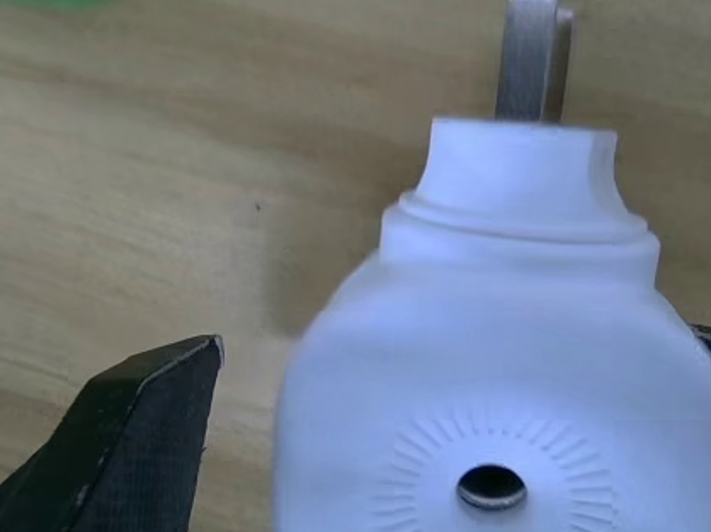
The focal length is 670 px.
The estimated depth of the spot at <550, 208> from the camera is 7.7 cm.
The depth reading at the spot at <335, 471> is 8.1 cm.
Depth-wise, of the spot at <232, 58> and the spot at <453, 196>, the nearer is the spot at <453, 196>.
